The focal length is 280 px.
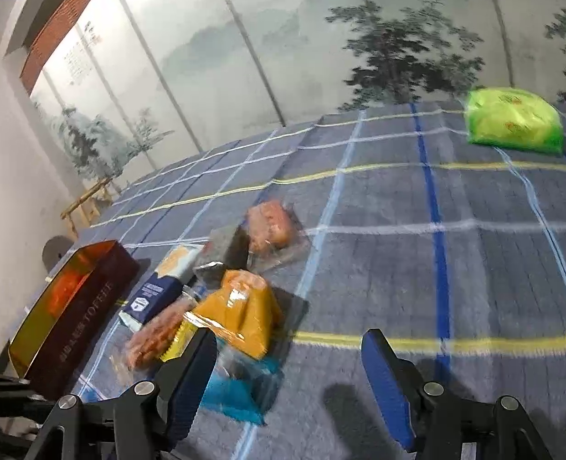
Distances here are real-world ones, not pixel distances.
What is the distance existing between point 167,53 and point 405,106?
1154 mm

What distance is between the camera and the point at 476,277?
6.18 inches

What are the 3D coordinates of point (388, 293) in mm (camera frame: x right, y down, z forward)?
(73, 42, 179)

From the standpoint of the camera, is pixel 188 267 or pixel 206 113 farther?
pixel 206 113

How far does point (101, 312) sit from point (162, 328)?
15.6 cm

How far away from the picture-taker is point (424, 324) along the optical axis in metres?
0.149

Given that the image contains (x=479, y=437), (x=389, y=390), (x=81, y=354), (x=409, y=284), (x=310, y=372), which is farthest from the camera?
(x=81, y=354)

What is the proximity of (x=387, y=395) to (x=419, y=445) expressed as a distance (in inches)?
1.06

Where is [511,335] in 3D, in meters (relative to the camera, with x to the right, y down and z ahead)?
(0.135, 0.058, 0.115)

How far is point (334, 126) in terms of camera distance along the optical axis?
50.3 cm

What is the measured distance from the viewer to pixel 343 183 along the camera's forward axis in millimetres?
318

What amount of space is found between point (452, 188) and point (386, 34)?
861 millimetres

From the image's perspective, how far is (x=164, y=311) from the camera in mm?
226

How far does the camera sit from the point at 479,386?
10.4 cm

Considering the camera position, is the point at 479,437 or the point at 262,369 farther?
the point at 262,369

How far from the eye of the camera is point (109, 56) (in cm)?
115.7

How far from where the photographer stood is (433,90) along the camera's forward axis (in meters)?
0.836

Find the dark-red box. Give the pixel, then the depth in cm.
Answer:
(79, 311), 26.2 cm
